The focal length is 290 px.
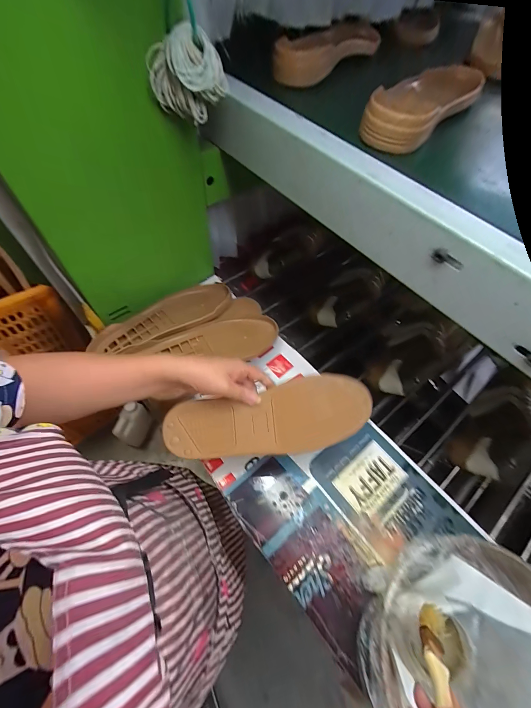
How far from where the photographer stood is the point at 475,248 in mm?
269

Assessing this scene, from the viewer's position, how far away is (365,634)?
0.379m

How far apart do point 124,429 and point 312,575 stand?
93.9cm

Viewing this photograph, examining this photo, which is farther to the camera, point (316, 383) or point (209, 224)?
point (209, 224)

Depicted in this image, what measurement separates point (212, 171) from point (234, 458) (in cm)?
49.1

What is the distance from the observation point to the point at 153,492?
1.156 feet

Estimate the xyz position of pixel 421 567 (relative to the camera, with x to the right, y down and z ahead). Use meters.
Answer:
(0.207, 0.282, 0.390)

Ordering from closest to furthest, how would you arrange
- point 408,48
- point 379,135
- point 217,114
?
point 379,135 < point 217,114 < point 408,48

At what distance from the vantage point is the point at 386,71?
1.896 ft

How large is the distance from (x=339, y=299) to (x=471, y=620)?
550 mm

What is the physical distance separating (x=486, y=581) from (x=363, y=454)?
0.744 feet

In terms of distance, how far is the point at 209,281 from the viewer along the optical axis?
0.685m

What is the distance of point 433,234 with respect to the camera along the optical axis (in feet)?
0.942

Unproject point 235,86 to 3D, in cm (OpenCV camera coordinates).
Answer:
(-4.1, -35.8, 39.5)

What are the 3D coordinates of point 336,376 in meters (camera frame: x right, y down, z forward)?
(0.102, 0.032, 0.426)

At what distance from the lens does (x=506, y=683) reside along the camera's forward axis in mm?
300

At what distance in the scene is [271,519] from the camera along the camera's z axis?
0.441 meters

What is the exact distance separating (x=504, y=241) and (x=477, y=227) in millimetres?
27

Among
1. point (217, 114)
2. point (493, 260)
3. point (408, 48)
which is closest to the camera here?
point (493, 260)

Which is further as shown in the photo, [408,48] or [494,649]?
[408,48]

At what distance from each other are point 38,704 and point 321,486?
1.264ft

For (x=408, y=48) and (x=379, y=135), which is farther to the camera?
(x=408, y=48)

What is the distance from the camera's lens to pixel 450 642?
355 millimetres
